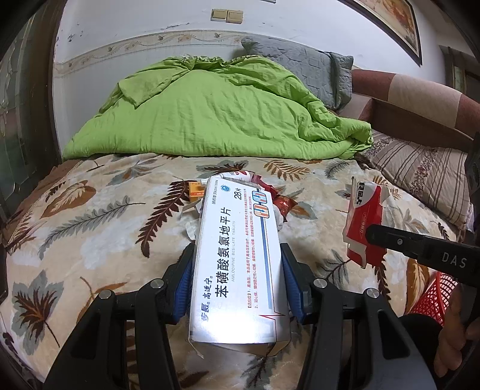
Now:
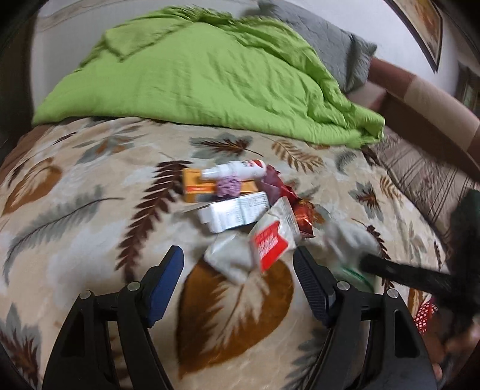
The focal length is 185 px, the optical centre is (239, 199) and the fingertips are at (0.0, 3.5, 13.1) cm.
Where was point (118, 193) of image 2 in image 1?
[141, 200]
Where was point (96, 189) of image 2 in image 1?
[123, 198]
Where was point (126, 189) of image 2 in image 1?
[147, 198]
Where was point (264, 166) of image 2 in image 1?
[251, 175]
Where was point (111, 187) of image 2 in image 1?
[135, 197]
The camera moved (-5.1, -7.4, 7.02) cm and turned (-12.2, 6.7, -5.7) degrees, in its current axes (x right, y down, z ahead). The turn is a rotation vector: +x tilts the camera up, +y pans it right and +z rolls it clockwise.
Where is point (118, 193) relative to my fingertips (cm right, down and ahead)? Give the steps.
Match in image 1: (141, 200)
Lens distortion: large, but it mostly cancels out here
Corrected for the turn = (141, 200) rotated by (12.2, -6.7, 5.7) degrees = (110, 147)
Disparity in y = 147 − 193 = -46 px
Pixels from centre = 147 − 199 = -52 px
Depth = (focal length × move down − pixels from centre × move ahead) / disparity = (185 × (-7.4) − (-52) × 7.02) / (-46) = (-1369 − (-365.04)) / (-46) = -1003.96 / (-46) = 21.8 cm
Right of the camera ≈ -16.8 cm
Down from the camera ≈ -0.9 cm
From the fingertips = (right, down, depth) − fingertips = (-16.8, -0.9, 21.8) − (0.0, 3.5, 13.1) = (-16.8, -4.4, 8.7) cm
Would closing now pinch that exact spot? no
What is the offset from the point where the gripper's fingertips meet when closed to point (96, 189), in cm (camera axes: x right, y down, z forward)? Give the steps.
Match in image 1: (123, 198)
Lens distortion: large, but it mostly cancels out here
Corrected for the turn = (123, 198) rotated by (12.2, -6.7, 5.7) degrees = (89, 142)
Disparity in y = 142 − 189 = -47 px
Pixels from centre = 142 − 199 = -57 px
Depth = (focal length × move down − pixels from centre × move ahead) / disparity = (185 × (-7.4) − (-57) × 7.02) / (-47) = (-1369 − (-400.14)) / (-47) = -968.86 / (-47) = 20.6 cm
Right of the camera ≈ -20.5 cm
Down from the camera ≈ -1.5 cm
From the fingertips = (right, down, depth) − fingertips = (-20.5, -1.5, 20.6) − (0.0, 3.5, 13.1) = (-20.5, -5.0, 7.5) cm
Would closing now pinch that exact spot? no
